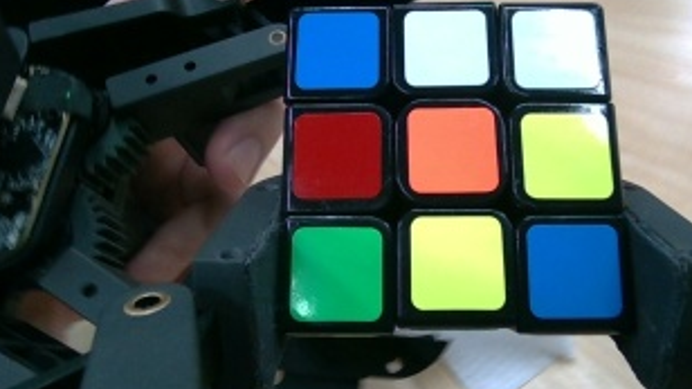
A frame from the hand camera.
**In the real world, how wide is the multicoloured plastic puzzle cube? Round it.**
About 6cm

